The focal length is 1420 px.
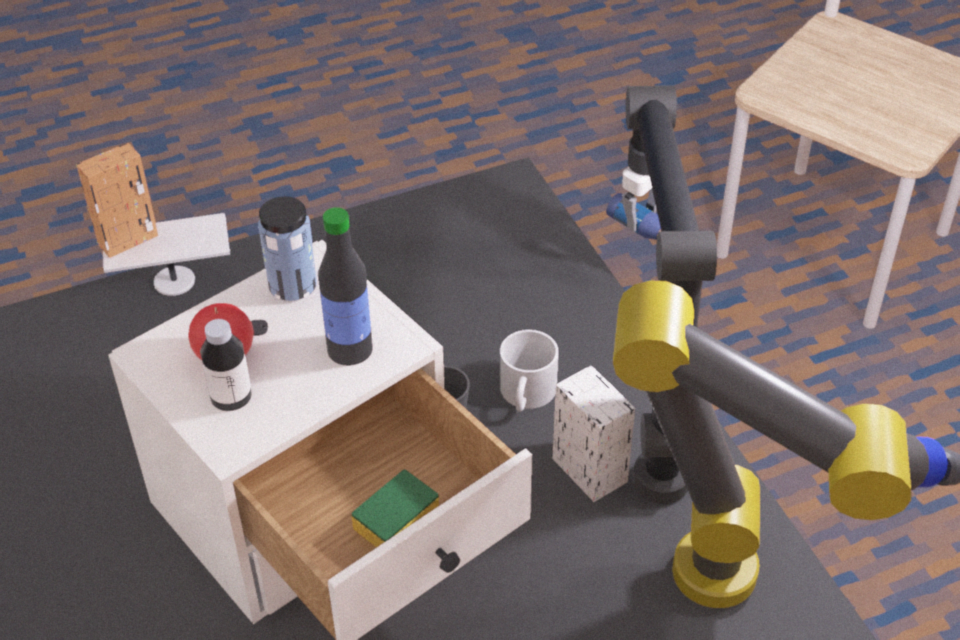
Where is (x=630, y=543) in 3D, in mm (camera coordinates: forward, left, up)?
(2014, -213, -317)

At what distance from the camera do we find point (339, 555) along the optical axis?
1804 mm

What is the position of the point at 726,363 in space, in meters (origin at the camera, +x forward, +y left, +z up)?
(1.608, -0.279, -0.049)

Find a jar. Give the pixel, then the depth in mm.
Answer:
(287, 248), 1841 mm

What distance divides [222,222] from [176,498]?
586 millimetres

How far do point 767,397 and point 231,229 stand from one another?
6.762 feet

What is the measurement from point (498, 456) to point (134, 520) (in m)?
0.589

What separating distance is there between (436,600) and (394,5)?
2.492 metres

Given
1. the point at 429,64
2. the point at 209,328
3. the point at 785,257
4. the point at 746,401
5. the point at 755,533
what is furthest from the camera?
the point at 429,64

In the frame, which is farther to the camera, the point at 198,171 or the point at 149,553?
the point at 198,171

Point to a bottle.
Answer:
(344, 294)

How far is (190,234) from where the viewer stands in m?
2.337

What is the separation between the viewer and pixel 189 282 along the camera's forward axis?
238.4cm

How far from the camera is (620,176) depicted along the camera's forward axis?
3536mm

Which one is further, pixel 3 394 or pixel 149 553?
pixel 3 394

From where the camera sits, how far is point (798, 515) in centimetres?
280.6

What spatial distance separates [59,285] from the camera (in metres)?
3.282

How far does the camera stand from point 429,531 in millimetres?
1688

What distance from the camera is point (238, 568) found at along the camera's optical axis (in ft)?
6.049
